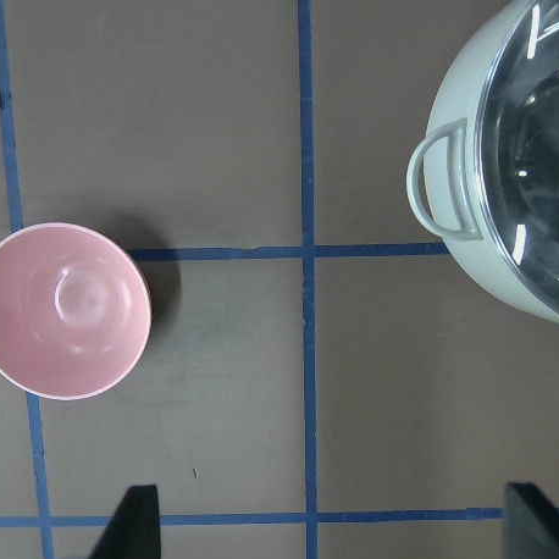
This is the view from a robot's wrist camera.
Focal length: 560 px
depth reading for the pot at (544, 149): 40.8 cm
depth to the bowl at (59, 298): 46.8 cm
the pot lateral offset from jaws: right by 17.6 cm
lateral gap from the fingertips to the bowl: left by 19.9 cm
